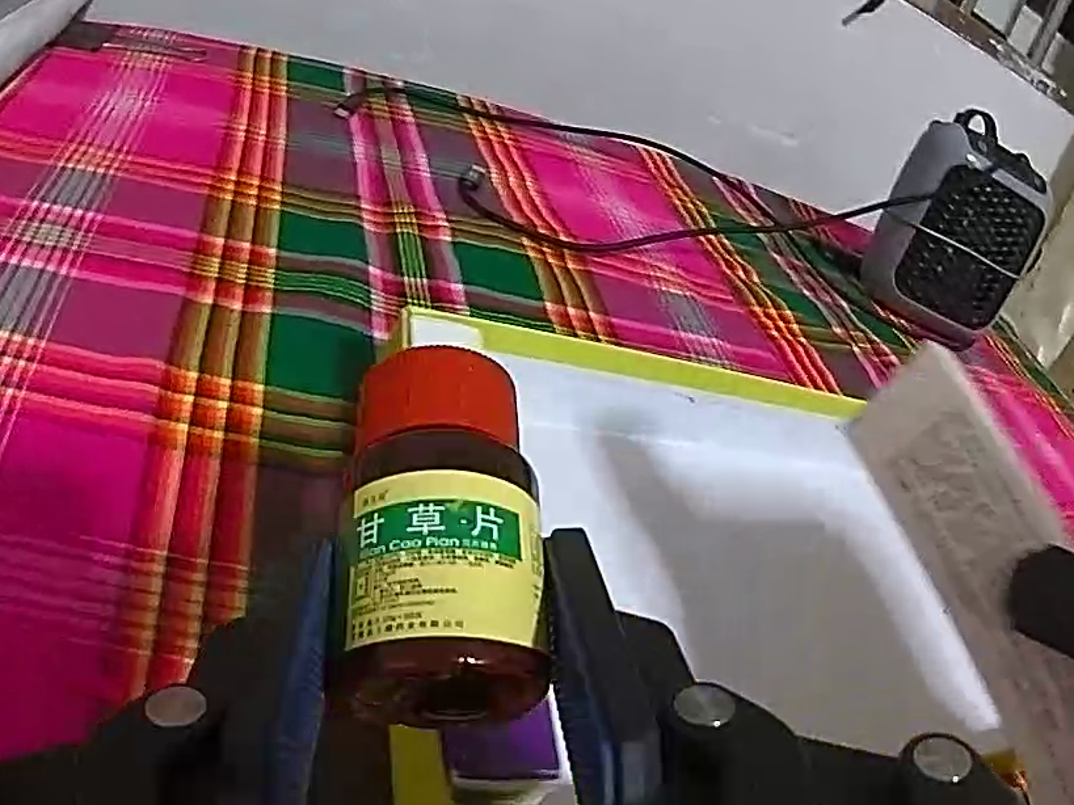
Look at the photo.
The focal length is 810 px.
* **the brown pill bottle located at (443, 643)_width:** 2.8cm.
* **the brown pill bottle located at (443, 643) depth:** 9.6cm.
